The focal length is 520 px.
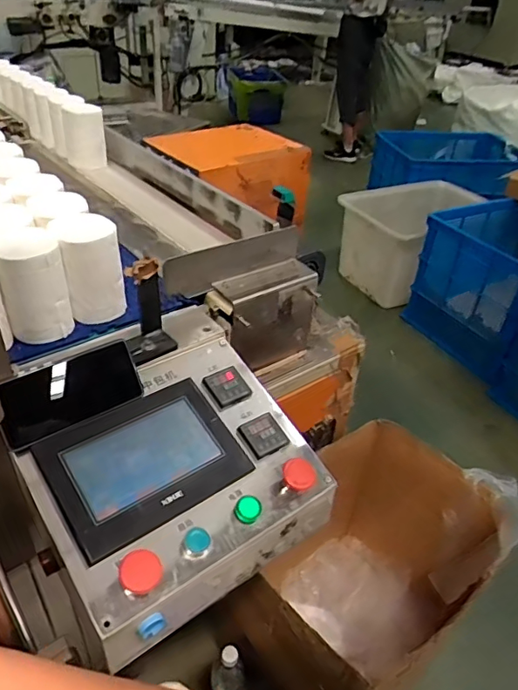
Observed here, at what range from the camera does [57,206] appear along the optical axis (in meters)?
0.76

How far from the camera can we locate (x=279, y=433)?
65.8 cm

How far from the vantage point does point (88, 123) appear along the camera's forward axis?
1.17 metres

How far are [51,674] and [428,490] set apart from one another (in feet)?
3.31

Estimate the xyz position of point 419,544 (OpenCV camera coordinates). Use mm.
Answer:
(394, 487, 1269)

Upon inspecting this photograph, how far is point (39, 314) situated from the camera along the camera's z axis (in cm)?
68.2

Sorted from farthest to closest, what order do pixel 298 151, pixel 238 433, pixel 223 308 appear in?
pixel 298 151, pixel 223 308, pixel 238 433

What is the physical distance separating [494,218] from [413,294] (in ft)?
1.59

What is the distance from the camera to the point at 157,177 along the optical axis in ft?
3.79

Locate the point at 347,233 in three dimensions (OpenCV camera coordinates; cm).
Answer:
(44.5, -56.3, 260.7)

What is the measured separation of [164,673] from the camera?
118.2 centimetres

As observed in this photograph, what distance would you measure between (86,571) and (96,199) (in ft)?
2.73

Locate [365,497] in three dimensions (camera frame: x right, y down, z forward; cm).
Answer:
(27.9, 39.9, 135.4)

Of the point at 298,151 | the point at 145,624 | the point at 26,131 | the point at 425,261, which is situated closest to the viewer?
the point at 145,624

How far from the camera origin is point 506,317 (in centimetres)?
205.2

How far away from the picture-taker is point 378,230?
237.0cm

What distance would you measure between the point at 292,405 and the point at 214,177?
51.2cm

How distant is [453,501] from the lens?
1145 mm

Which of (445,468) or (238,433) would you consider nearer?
(238,433)

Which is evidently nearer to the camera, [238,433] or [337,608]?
[238,433]

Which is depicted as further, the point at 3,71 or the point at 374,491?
the point at 3,71

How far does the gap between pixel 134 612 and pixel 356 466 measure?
0.91 m

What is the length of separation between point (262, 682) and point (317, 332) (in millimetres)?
749
